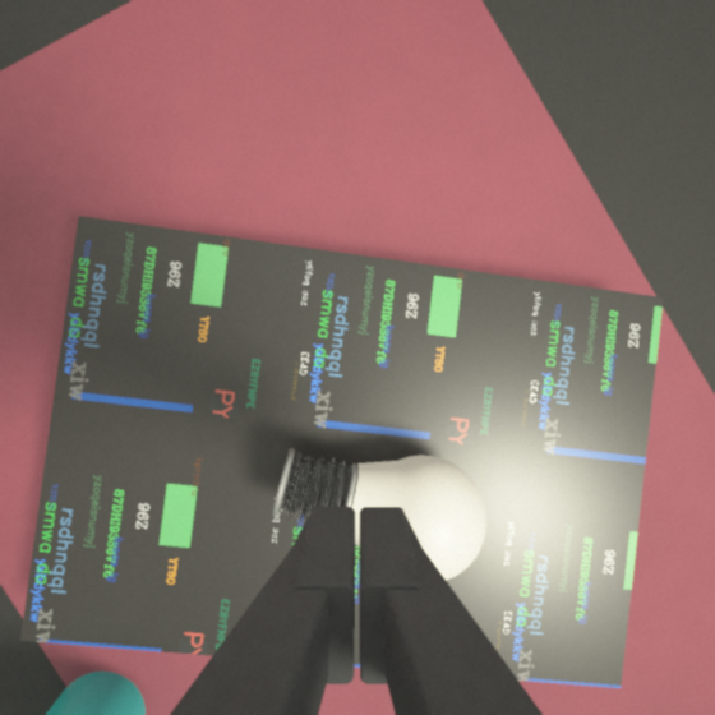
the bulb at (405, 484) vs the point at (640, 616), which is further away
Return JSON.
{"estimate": "point at (640, 616)"}

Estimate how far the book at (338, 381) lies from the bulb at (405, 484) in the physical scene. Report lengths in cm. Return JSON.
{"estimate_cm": 5.5}

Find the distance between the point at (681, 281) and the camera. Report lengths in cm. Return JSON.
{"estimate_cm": 26.6}

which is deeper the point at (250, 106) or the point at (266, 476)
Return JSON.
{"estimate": "point at (250, 106)"}

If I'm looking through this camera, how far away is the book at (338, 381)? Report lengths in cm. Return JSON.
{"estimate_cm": 21.9}

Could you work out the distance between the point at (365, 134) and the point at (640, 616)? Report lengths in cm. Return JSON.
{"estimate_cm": 26.9}

